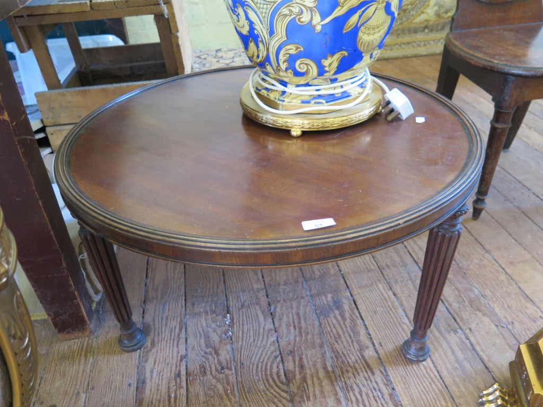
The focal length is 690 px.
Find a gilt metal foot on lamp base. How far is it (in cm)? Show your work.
Location: (313, 118)
Opposite edges: (246, 115), (380, 109)
Size in pixels = √((380 - 246)² + (115 - 109)²) = 134 px
Physical size ≈ 23.7 cm
Depth = focal length × physical size / size in pixels = 690 × 23.7 / 134 = 122.0 cm
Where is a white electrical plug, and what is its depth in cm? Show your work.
Location: (397, 105)
Opposite edges: (388, 92), (405, 118)
Size in pixels = √((405 - 388)² + (118 - 92)²) = 31 px
Physical size ≈ 5.8 cm
Depth = focal length × physical size / size in pixels = 690 × 5.8 / 31 = 129.1 cm
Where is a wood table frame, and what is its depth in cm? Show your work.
Location: (253, 156)
Opposite edges: (58, 179), (469, 195)
Size in pixels = √((469 - 58)² + (195 - 179)²) = 411 px
Physical size ≈ 68.5 cm
Depth = focal length × physical size / size in pixels = 690 × 68.5 / 411 = 115.0 cm
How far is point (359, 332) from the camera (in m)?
1.44
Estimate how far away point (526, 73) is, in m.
1.41
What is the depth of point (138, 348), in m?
1.41
